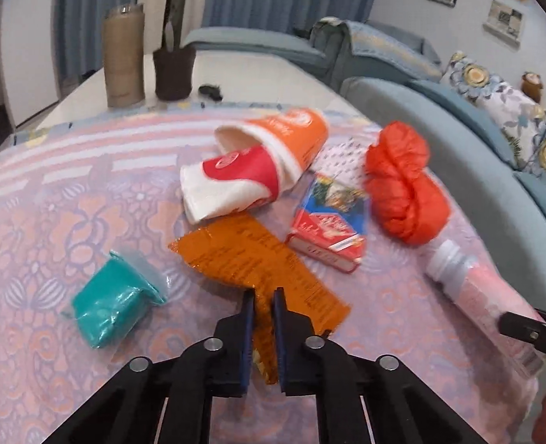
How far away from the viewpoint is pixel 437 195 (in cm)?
20.6

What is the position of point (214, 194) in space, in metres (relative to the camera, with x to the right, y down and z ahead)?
(-0.040, -0.019, 0.160)

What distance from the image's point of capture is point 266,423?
98 mm

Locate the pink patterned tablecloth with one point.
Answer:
(51, 222)

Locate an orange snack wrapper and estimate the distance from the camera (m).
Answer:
(242,253), 0.144 m

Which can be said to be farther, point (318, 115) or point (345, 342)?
point (318, 115)

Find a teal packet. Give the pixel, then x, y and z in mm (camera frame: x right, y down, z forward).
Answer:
[113,300], at (-87, 41, 105)

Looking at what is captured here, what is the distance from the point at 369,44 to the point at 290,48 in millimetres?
374

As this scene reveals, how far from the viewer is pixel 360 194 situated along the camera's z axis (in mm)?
222

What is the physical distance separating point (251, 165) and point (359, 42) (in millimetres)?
1042

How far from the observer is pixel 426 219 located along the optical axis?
190mm

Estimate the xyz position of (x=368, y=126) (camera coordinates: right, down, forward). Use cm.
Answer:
(17.9, -18.1, 40.1)

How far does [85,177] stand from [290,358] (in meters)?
0.253

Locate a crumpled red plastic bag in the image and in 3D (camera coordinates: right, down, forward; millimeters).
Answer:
(405, 183), at (130, -39, 208)

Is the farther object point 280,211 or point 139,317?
point 280,211

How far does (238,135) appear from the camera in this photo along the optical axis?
21.2cm

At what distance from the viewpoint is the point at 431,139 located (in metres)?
0.593

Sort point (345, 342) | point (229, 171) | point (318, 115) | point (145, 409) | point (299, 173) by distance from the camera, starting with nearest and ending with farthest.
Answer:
point (145, 409) < point (345, 342) < point (229, 171) < point (299, 173) < point (318, 115)

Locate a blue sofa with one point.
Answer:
(460, 109)

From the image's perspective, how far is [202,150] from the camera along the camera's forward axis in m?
0.249

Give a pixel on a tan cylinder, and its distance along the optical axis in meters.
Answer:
(125, 55), 0.247 meters

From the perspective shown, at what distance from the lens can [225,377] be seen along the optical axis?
2.45 inches

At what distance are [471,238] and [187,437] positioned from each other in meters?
0.370
